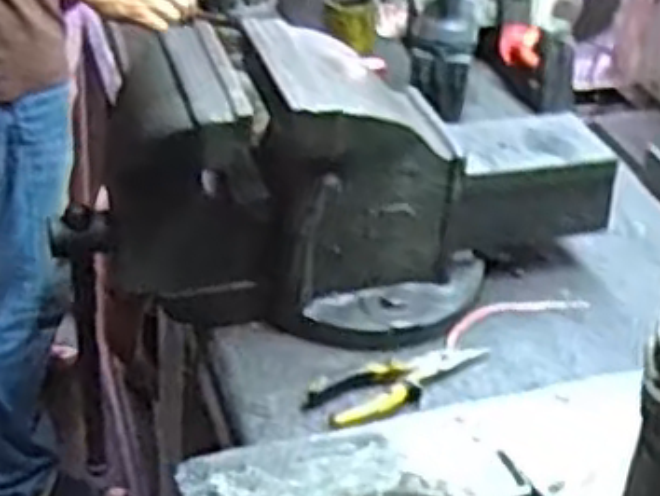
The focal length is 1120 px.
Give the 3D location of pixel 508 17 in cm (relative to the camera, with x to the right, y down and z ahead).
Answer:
(24.7, -31.9, 155.2)

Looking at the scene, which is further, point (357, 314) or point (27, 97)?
point (27, 97)

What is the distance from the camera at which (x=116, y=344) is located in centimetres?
189.0

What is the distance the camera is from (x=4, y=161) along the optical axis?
1561mm

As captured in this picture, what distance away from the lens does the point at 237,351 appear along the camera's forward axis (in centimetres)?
109.8

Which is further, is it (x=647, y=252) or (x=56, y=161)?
(x=56, y=161)

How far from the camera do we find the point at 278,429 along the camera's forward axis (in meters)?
1.032

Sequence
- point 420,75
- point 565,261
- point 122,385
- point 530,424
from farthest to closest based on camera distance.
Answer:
point 122,385
point 420,75
point 565,261
point 530,424

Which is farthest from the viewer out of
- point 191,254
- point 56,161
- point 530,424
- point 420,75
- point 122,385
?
point 122,385

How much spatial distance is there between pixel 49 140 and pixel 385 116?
2.396 feet

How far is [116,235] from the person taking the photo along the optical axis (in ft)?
3.592

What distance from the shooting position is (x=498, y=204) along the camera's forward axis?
1.145 m

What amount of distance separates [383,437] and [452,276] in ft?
0.771

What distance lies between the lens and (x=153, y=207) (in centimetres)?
108.7

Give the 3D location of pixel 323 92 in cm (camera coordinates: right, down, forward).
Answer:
(-0.6, -14.1, 101.1)

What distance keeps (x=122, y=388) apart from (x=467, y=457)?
1100 millimetres

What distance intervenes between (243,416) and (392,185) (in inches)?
10.22

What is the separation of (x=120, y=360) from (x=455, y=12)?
873mm

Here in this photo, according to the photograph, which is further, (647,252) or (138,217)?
(647,252)

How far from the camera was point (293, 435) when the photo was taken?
3.347ft

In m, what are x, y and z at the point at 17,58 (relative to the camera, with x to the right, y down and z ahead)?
(-0.415, -0.251, 1.478)

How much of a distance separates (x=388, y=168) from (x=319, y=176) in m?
0.068

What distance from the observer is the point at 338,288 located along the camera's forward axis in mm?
1138
